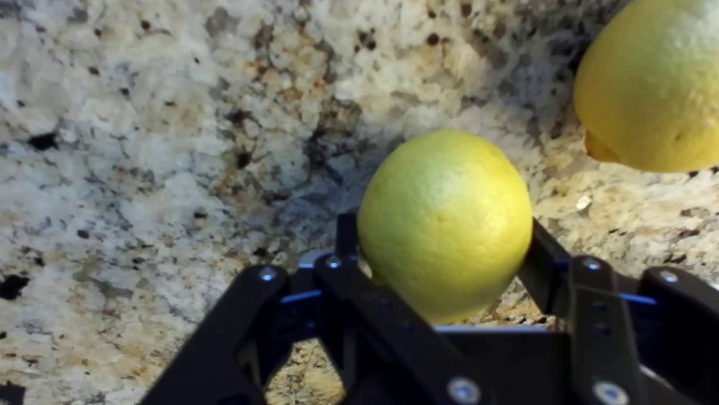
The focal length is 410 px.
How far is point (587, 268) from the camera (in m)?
0.12
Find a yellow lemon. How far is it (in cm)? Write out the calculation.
Location: (444, 219)
Edge pixels: (379, 166), (513, 277)
Size in pixels = √((513 - 379)² + (277 - 166)²) = 174 px
True size ≈ 5.9 cm
Distance from the camera = focal length × true size / size in pixels = 410 × 5.9 / 174 = 13.9 cm
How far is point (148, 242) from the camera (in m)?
0.18
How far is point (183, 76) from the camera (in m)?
0.14
